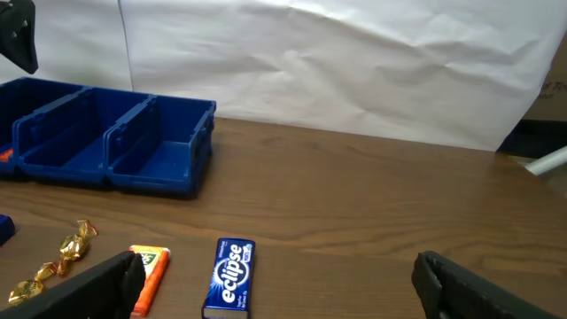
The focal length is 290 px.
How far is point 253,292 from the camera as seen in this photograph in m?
0.27

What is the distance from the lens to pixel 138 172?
40.6 cm

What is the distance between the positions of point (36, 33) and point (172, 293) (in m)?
0.55

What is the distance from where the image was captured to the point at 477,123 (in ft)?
1.97

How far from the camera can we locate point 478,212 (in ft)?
1.44

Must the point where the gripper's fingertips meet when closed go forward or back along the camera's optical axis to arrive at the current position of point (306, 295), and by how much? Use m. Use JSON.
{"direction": "forward", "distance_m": 0.179}

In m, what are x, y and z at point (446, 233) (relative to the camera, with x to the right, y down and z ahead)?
(0.219, 0.095, 0.385)

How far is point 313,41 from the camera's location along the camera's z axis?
1.676ft

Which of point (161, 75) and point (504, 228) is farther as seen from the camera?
point (161, 75)

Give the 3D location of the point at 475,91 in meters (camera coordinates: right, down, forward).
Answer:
(0.377, -0.138, 0.561)

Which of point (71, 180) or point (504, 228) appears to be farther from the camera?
point (504, 228)

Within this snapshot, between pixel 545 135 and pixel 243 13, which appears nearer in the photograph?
pixel 243 13

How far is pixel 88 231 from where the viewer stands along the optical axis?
29.9 cm

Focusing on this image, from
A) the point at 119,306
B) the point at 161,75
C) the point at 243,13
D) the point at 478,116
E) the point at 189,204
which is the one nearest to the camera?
the point at 119,306

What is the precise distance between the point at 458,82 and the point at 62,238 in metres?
0.66

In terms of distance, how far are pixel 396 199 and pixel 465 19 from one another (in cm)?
33.8

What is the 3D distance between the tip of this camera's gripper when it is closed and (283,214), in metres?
0.28

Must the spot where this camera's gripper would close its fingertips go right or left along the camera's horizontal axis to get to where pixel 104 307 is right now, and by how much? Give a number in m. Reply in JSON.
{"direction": "left", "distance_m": 0.044}

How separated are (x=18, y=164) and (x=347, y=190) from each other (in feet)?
1.37

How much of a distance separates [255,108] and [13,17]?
1.193 feet

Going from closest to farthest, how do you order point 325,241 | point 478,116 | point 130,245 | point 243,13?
1. point 130,245
2. point 325,241
3. point 243,13
4. point 478,116

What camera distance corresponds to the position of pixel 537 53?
1.713ft

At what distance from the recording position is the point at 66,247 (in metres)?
0.27

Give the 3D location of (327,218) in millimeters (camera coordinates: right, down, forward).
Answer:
(60, 74, 381)

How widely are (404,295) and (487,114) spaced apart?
0.48m

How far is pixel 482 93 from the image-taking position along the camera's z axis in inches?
22.17

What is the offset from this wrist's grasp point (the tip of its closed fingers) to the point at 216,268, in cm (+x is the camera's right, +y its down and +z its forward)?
(-5.9, 6.5, 16.1)
